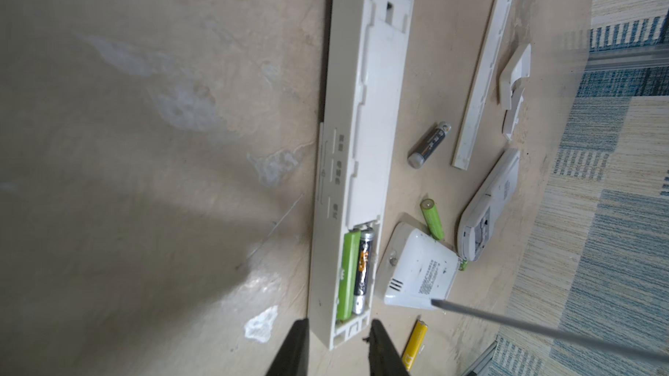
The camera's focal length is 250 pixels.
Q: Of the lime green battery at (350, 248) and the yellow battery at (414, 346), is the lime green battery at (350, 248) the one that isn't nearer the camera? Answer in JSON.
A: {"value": "no"}
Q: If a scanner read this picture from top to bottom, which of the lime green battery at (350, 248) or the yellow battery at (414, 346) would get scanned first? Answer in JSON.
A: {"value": "the lime green battery"}
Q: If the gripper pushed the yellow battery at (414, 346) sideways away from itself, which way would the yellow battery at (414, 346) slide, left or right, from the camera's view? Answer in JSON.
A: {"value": "right"}
